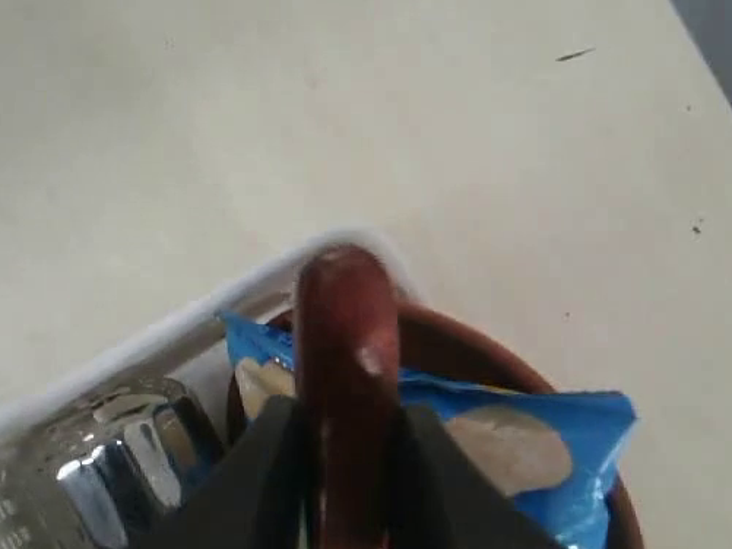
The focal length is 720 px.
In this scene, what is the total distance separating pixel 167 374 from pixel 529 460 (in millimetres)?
163

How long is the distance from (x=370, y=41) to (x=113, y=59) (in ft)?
0.38

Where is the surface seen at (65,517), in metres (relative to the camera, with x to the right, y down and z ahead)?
(-0.091, 0.073, 0.214)

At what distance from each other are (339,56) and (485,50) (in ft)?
0.24

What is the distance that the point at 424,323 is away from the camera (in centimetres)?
20.5

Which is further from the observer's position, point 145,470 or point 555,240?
point 555,240

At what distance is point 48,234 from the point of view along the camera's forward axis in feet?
0.90

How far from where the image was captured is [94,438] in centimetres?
21.2

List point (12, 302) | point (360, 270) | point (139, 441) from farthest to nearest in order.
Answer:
point (12, 302) > point (139, 441) > point (360, 270)

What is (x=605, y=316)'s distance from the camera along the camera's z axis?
0.36 metres

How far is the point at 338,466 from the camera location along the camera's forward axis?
11.1cm

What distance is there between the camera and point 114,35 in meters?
0.29

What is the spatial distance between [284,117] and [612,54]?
17.8 cm

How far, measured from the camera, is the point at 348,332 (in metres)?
0.11

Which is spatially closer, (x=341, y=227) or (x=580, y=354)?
(x=341, y=227)

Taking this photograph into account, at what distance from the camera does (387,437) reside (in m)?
0.11

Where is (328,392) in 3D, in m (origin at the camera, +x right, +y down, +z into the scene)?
(-0.006, 0.018, 0.108)

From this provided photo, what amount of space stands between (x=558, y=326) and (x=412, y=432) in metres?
0.26

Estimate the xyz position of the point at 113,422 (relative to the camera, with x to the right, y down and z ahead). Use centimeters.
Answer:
(-7.7, 4.5, 21.5)

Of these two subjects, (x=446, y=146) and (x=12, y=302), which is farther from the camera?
(x=446, y=146)

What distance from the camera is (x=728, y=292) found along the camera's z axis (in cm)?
38.2

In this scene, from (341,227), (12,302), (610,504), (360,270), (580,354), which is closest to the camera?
(360,270)

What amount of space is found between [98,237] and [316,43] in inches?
5.08
